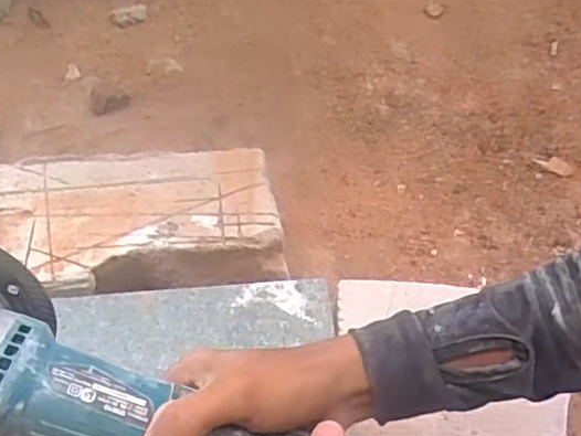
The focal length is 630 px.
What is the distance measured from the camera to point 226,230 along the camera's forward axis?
667mm

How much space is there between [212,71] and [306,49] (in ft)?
0.604

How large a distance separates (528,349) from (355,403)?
100mm

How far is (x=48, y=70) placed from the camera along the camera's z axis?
1087mm

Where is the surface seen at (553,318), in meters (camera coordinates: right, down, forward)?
(0.145, 0.056, 0.346)

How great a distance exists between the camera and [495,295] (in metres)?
0.362

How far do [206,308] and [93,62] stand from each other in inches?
26.76

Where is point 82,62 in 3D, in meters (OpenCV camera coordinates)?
(-0.363, -0.269, 1.114)

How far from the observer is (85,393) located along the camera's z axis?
0.959 feet

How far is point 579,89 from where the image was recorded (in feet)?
3.508

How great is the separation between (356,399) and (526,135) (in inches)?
29.04

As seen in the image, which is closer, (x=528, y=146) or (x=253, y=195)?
(x=253, y=195)

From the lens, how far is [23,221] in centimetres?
66.8

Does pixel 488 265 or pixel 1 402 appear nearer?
pixel 1 402

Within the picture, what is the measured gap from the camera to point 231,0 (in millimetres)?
1329

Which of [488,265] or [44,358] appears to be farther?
[488,265]

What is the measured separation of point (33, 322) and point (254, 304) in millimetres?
309

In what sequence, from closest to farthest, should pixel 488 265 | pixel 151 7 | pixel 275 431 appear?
pixel 275 431
pixel 488 265
pixel 151 7

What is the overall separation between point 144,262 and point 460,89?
680 millimetres

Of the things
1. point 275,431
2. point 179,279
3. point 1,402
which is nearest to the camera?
point 1,402

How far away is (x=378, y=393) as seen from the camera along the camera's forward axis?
34.1 cm

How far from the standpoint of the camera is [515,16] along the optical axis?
4.115ft

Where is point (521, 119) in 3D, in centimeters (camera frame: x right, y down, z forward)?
(36.1, -15.1, 99.9)
